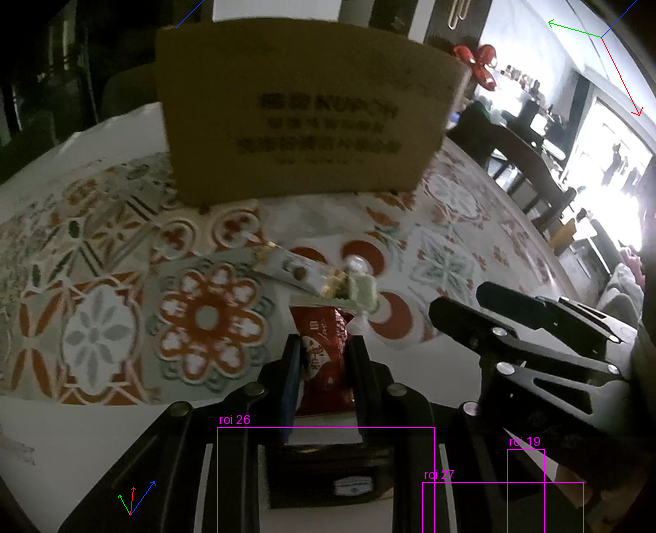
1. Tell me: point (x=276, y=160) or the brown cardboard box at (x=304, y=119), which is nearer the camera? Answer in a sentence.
The brown cardboard box at (x=304, y=119) is closer to the camera.
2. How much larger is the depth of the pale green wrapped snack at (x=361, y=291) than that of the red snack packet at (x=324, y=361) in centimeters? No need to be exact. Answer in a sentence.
That's about 5 cm.
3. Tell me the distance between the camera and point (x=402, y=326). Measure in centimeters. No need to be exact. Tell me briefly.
16 cm, roughly.
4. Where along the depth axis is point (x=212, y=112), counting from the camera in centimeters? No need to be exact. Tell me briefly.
Somewhere near 12 cm.
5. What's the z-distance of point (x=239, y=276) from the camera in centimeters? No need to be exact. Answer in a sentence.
The camera is 16 cm from point (x=239, y=276).
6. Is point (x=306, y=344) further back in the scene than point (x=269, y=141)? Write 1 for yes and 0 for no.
0
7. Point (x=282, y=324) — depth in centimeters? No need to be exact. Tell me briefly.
14 cm from the camera.
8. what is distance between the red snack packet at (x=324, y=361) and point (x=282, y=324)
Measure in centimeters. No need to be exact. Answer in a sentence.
I get 5 cm.
